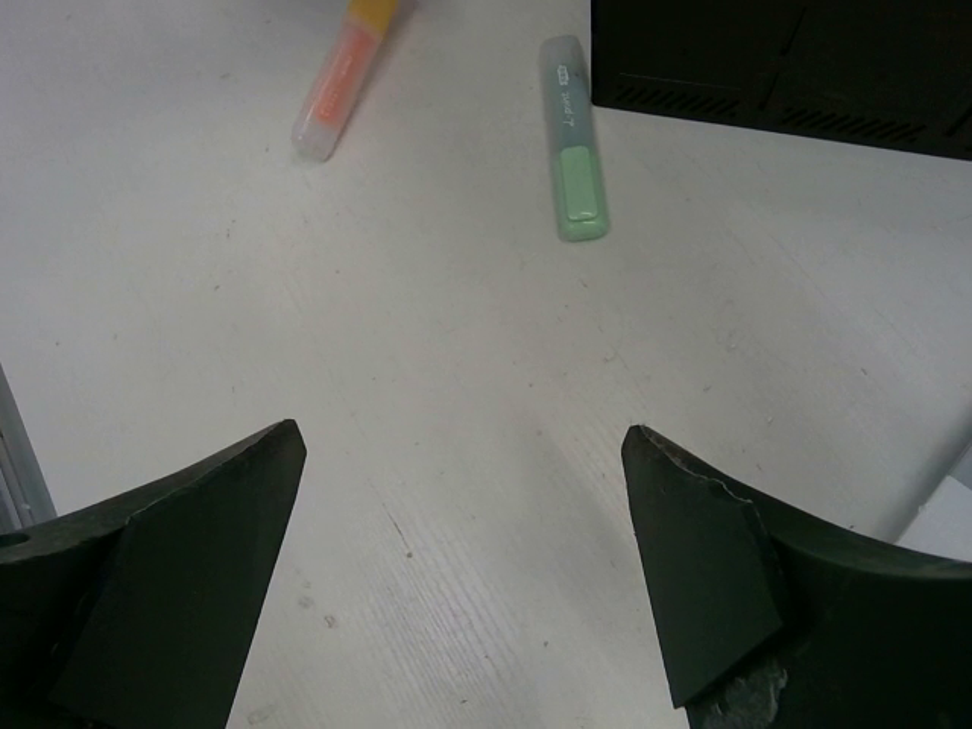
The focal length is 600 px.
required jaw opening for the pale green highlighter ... 0.022 m.
